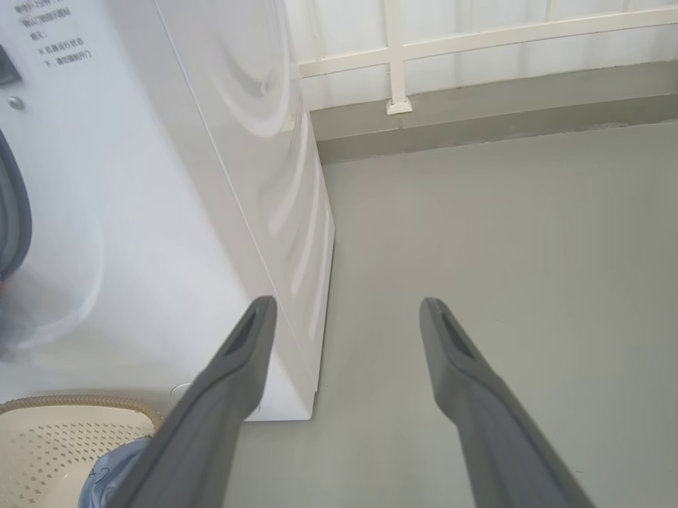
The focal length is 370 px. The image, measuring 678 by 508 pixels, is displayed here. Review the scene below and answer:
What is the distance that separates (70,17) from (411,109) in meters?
0.91

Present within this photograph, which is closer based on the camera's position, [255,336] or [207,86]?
[255,336]

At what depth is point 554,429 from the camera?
399mm

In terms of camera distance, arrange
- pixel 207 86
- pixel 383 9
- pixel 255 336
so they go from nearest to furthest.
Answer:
pixel 255 336, pixel 207 86, pixel 383 9

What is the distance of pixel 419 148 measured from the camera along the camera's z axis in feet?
3.01

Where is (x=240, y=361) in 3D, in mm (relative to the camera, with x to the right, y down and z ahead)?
(-20, 22, 75)

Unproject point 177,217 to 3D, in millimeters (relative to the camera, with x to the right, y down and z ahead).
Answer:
(-108, -24, 242)

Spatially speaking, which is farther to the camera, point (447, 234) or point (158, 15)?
point (447, 234)

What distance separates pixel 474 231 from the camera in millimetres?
662

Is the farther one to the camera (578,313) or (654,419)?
(578,313)

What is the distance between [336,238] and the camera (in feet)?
2.39

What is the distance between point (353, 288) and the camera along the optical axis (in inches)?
24.38

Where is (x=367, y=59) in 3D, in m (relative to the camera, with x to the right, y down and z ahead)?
(0.069, -0.479, 0.888)

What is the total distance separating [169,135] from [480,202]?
2.077ft

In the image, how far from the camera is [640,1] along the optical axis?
79.5cm

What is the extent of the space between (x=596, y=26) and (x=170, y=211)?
1.04 meters

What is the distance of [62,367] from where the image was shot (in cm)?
39.5

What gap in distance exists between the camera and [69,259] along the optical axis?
0.30 meters

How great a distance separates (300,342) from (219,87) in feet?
0.90

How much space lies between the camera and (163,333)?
33.4 cm

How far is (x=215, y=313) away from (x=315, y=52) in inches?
32.95

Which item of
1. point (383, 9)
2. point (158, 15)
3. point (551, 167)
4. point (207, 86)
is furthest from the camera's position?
point (383, 9)

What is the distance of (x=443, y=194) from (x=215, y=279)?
59.0 centimetres
